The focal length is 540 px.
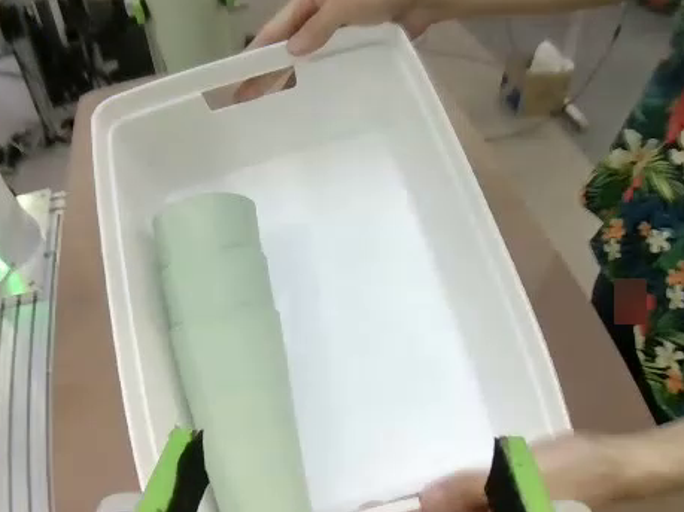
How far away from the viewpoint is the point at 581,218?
1935 millimetres

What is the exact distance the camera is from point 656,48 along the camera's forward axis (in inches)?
115.72

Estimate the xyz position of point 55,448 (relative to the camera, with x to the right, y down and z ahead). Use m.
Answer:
(-0.285, 0.191, 0.456)

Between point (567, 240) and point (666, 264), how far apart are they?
1.428 metres

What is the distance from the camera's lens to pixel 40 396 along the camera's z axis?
635 mm

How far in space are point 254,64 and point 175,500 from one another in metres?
0.325

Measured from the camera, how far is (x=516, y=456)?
0.117 metres

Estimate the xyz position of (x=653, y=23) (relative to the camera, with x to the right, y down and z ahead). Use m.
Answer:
(2.299, -1.727, 3.216)

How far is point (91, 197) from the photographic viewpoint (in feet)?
2.227

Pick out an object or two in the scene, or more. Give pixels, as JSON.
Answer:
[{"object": "basket", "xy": [125, 174]}]

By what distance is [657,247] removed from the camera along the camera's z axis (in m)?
0.527

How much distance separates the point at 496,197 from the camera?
0.680m

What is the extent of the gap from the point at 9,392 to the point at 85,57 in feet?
6.851

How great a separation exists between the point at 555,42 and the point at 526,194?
1376 millimetres

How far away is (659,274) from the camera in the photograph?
1.740 feet

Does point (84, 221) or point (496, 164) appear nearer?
point (84, 221)

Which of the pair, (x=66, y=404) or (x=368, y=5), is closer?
(x=368, y=5)

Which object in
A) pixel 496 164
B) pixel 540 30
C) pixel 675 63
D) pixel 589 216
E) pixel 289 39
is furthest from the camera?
pixel 540 30
